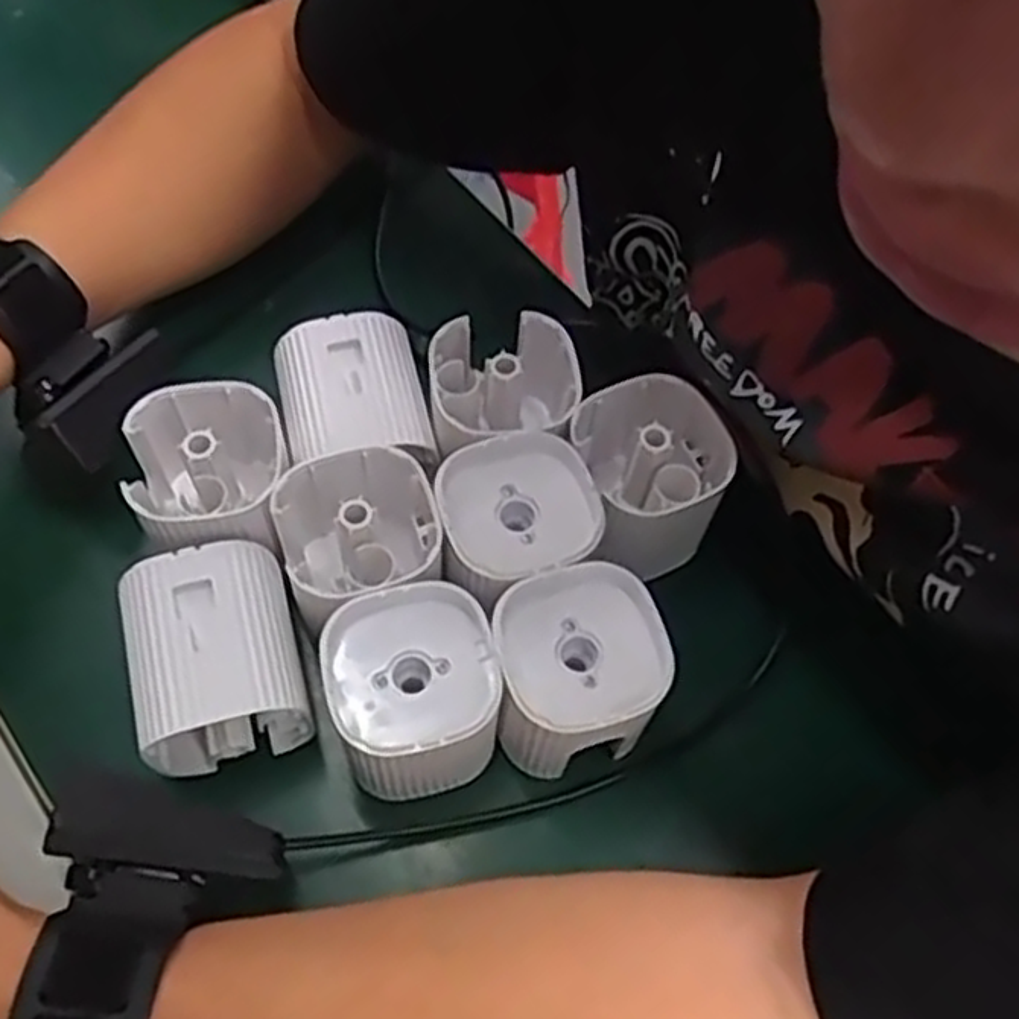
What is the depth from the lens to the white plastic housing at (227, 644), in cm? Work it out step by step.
Opposite edges: (170, 551), (215, 772)
True size across the view ≈ 7.7 cm
Size in the image = √((215 - 170)² + (772 - 551)²) = 226 px
Focal length ≈ 1010 px
Distance = focal length × true size / size in the image = 1010 × 7.7 / 226 = 34.4 cm
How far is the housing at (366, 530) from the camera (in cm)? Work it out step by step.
Opposite edges: (398, 449), (313, 637)
True size across the view ≈ 7.5 cm
Size in the image = √((398 - 313)² + (637 - 449)²) = 206 px
Distance = focal length × true size / size in the image = 1010 × 7.5 / 206 = 36.8 cm
